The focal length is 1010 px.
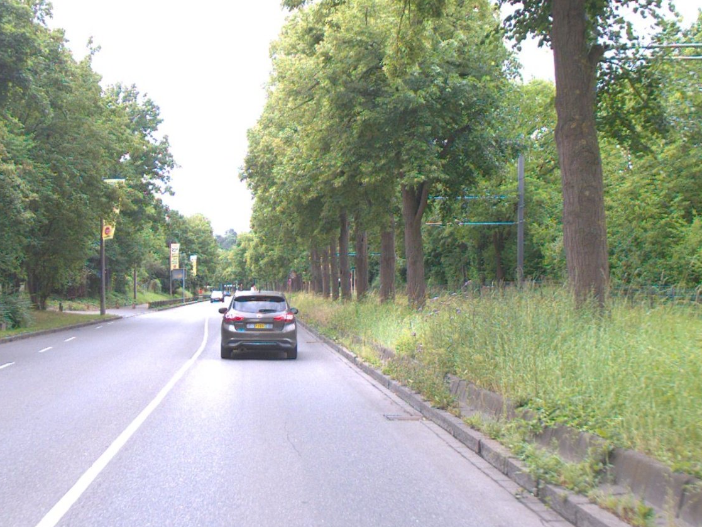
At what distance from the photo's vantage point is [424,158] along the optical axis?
2700 cm

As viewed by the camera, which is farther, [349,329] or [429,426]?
[349,329]

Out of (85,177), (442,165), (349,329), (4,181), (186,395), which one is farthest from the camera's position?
(85,177)

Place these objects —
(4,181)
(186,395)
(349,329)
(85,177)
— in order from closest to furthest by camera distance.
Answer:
(186,395)
(349,329)
(4,181)
(85,177)

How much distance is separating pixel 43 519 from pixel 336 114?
2224 centimetres

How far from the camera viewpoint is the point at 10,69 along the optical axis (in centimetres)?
2262

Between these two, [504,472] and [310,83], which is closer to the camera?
[504,472]

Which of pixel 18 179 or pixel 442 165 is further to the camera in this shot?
pixel 18 179

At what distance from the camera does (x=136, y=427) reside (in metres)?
11.3

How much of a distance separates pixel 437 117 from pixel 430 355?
12981 millimetres

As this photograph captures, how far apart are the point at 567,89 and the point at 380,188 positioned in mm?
16781

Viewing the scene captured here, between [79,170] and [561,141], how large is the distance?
1302 inches

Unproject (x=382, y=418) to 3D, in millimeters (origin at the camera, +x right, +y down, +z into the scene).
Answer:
(383, 1821, 12532)

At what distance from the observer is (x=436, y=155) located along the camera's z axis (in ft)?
90.4

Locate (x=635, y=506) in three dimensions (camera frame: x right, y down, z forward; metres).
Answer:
(1.79, 1.46, 6.50)

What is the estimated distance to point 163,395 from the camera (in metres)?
15.0

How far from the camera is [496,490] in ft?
26.3

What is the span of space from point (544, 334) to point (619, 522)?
16.6 ft

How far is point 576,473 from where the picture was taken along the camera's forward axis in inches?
294

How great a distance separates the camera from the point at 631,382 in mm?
8138

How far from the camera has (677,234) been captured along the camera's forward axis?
155 ft

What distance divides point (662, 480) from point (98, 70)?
48471 millimetres

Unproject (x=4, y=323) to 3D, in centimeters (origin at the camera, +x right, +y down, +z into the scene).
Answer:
(-1292, 214, 3710)
